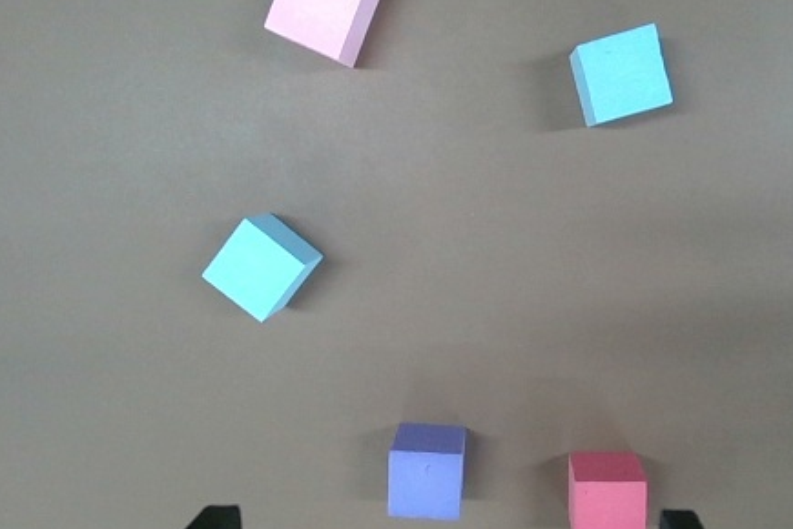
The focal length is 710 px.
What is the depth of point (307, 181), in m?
0.604
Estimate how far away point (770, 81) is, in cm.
58.4
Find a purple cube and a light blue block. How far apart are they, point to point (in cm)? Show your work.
Purple cube: pixel (425, 462), depth ~ 58.5 cm
Light blue block: pixel (263, 261), depth ~ 55.5 cm
Offset in the image plane ~ 20.7 cm
Depth offset = 58.5 - 55.5 = 3.0 cm
Distance = sqrt(offset in the image plane**2 + depth offset**2) = sqrt(20.7**2 + 3.0**2) = 20.9 cm
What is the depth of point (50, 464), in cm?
65.2
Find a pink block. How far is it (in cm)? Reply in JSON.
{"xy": [325, 6], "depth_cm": 52.2}
